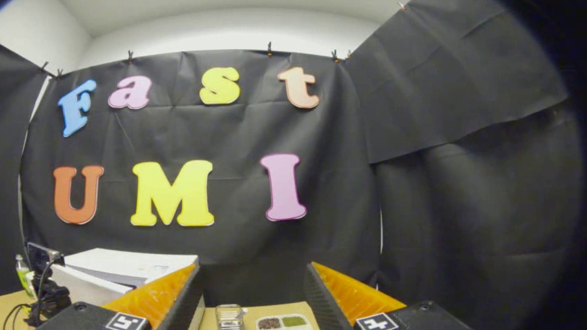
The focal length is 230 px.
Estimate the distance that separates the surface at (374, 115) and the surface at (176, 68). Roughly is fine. 116cm
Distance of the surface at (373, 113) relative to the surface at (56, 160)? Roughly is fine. 180cm
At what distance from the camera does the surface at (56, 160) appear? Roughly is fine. 70cm
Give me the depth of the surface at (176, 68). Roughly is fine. 107cm
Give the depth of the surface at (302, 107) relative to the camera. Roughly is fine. 120cm
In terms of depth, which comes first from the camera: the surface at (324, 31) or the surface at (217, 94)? the surface at (217, 94)
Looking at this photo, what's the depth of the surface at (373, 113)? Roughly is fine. 117cm
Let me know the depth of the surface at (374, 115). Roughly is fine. 116cm
